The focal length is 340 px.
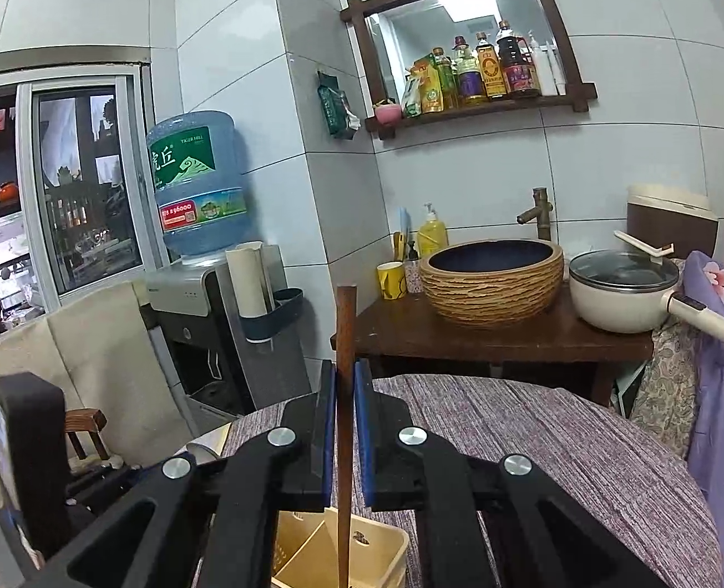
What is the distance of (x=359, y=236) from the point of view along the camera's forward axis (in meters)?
1.04

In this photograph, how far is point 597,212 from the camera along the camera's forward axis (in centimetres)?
85.4

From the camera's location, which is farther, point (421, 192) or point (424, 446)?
point (421, 192)

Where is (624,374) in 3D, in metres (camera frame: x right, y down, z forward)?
(0.591, 0.184, 0.583)

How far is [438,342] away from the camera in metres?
0.75

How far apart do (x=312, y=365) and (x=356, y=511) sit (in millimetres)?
733

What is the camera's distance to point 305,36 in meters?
0.79

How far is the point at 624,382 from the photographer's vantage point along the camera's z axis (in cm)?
57.8

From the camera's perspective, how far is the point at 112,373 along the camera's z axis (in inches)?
30.79

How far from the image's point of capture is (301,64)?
78.2 cm

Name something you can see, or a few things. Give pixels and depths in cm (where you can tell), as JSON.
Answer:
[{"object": "basket", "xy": [388, 551], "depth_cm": 18.8}, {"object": "dark wooden chopstick", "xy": [344, 335]}]

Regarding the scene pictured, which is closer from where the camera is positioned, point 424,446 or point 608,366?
point 424,446

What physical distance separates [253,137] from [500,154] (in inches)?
29.58

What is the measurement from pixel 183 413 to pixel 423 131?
1.25 m

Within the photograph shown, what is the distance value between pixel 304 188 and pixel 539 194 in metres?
0.66

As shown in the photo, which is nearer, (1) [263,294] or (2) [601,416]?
(2) [601,416]

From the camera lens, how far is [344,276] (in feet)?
3.18

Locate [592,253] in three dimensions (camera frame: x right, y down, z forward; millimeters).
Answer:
(582, -95, 714)
